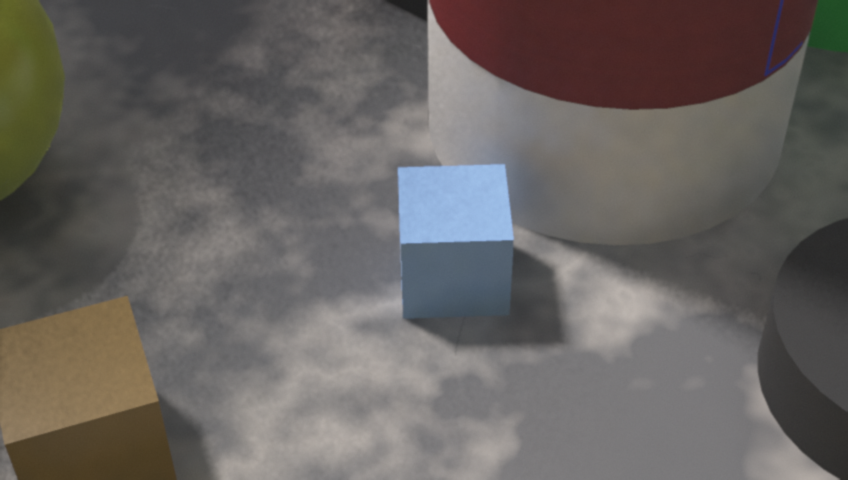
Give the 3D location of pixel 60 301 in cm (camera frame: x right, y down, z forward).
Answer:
(-8.0, 1.4, 30.0)

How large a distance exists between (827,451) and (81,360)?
0.143 meters

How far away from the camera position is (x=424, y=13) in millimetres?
370

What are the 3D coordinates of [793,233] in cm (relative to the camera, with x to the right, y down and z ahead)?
(8.5, -0.1, 31.3)

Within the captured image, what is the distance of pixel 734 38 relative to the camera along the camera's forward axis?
274 millimetres

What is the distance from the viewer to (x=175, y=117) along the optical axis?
0.344 m

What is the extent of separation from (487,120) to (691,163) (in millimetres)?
45

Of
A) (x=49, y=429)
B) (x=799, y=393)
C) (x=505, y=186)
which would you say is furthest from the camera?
(x=505, y=186)

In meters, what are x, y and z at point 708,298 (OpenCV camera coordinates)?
(0.062, 0.013, 0.299)

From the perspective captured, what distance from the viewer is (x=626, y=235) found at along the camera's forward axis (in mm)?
309

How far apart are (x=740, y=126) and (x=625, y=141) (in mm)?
27

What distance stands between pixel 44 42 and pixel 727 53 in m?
0.147

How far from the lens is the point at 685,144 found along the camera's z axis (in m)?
0.291

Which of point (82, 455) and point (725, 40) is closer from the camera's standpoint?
point (82, 455)

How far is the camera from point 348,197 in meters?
0.323

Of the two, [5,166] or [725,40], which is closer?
[725,40]

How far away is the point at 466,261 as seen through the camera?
28.4 cm

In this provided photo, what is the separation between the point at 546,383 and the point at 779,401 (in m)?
0.047

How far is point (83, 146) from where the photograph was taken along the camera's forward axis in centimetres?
33.6

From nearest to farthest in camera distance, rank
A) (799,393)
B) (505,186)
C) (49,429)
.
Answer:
(49,429)
(799,393)
(505,186)

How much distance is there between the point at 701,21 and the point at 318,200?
0.334ft

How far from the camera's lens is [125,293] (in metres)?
0.302

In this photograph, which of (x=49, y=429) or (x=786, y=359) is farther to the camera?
(x=786, y=359)
